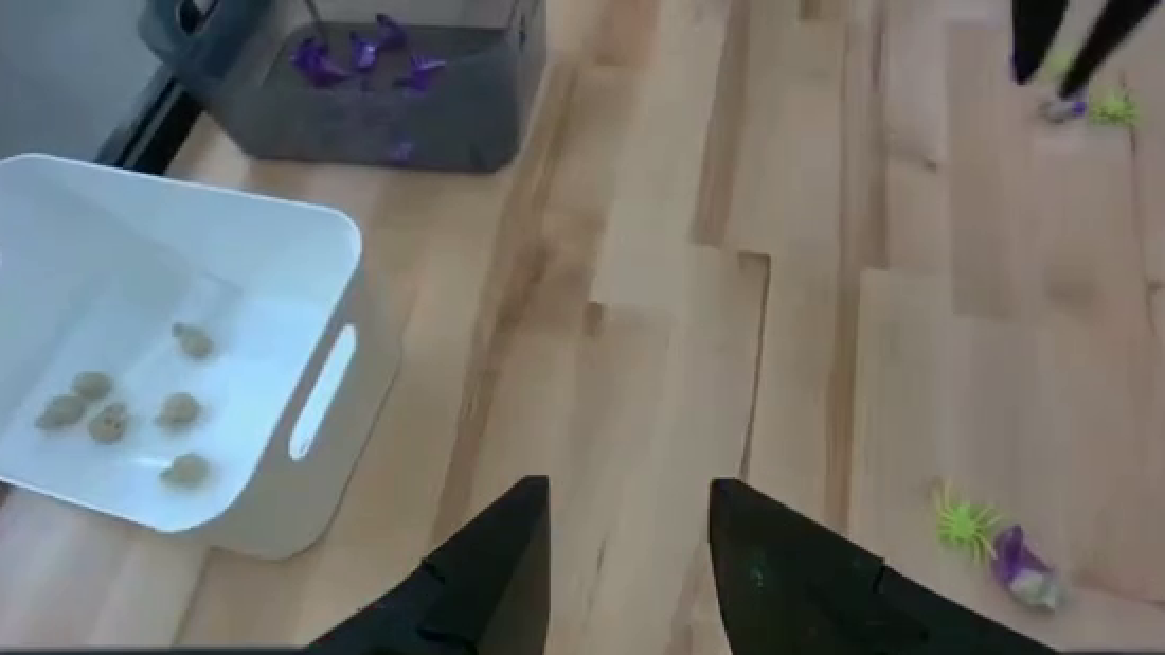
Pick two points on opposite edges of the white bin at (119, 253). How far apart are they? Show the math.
Actual span ≈ 15.0 cm
Edges: (93, 507), (177, 183)
Span in pixels = √((177 − 93)² + (507 − 183)²) = 335 px
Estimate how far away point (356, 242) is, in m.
0.269
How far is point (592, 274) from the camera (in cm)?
35.2
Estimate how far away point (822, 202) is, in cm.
36.1
